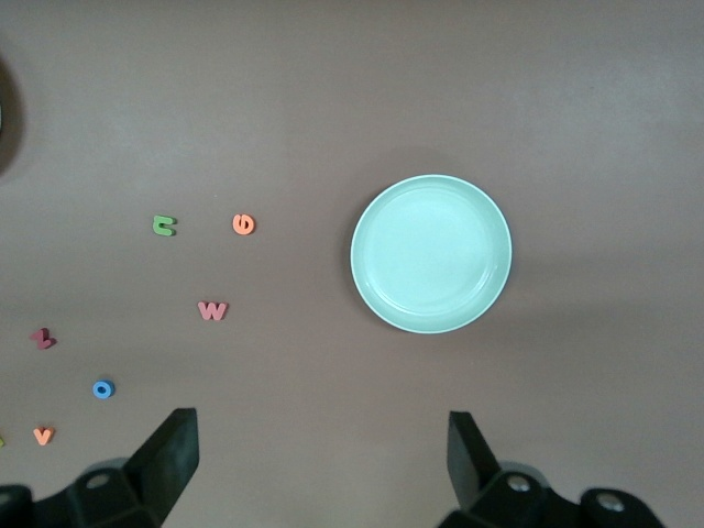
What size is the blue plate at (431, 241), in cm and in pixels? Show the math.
Physical size ≈ 19.6 cm
Opposite edges: (351, 254), (510, 254)
Size in pixels = 510 - 351 = 159 px
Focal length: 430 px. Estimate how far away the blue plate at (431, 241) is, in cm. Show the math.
Distance from the camera = focal length × physical size / size in pixels = 430 × 19.6 / 159 = 53.0 cm
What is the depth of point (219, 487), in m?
0.61
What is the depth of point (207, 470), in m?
0.60
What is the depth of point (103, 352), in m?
0.57
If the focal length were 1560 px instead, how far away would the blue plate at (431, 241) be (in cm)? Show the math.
Distance from the camera = focal length × physical size / size in pixels = 1560 × 19.6 / 159 = 192.3 cm
